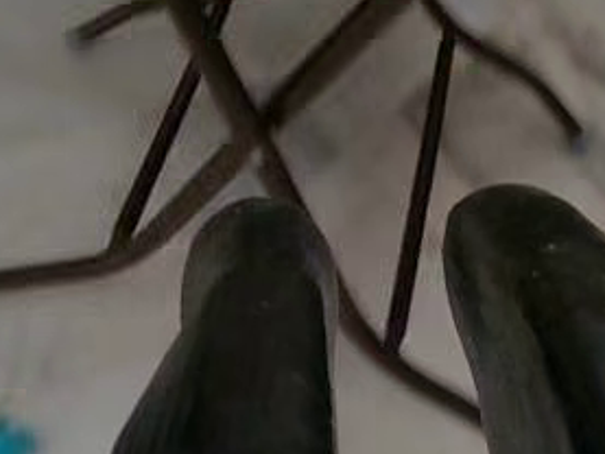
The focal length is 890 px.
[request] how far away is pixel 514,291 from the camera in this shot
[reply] About 7.3 centimetres.
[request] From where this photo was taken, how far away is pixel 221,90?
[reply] Looks like 56.8 centimetres.
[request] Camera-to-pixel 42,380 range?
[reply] I'd estimate 81.1 centimetres.
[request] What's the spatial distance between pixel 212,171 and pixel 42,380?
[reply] I get 27.8 centimetres.
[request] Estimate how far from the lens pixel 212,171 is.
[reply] That's 69.7 centimetres.
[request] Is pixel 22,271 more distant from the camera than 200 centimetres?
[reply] nope
